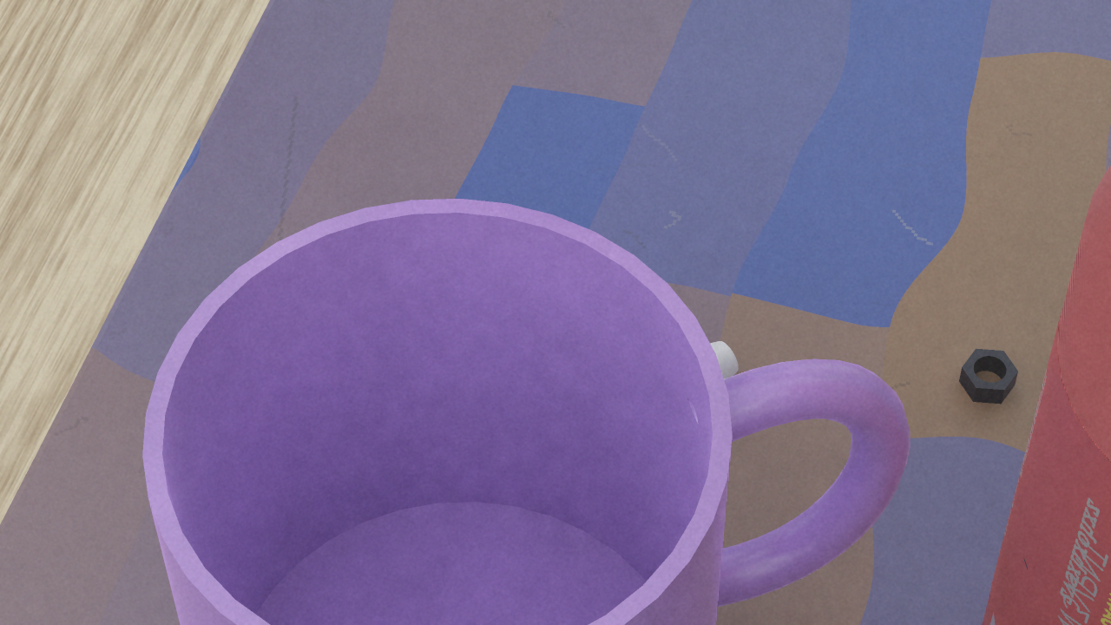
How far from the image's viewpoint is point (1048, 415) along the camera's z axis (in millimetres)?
367

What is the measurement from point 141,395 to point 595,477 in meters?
0.100

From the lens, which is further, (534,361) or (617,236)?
(617,236)

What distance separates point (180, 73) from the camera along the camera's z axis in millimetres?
1528

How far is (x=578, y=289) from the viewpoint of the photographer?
41.5cm

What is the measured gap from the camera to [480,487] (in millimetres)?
474

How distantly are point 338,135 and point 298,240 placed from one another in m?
0.137

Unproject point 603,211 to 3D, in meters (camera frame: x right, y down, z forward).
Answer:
(0.010, -0.021, 0.526)

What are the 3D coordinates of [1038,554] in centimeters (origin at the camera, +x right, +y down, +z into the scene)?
(7.4, 3.7, 38.3)

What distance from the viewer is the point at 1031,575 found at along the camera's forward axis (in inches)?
15.31

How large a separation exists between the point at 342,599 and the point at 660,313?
0.102 meters

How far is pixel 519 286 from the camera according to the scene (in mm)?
421

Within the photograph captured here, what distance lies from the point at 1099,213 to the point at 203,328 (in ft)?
0.464

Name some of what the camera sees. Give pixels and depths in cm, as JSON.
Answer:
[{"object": "nut", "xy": [991, 365], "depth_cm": 49.9}]

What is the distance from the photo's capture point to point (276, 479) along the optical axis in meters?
0.445

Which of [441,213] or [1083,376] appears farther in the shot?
[441,213]

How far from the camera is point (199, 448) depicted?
409 mm

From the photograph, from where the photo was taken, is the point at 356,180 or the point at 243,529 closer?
the point at 243,529
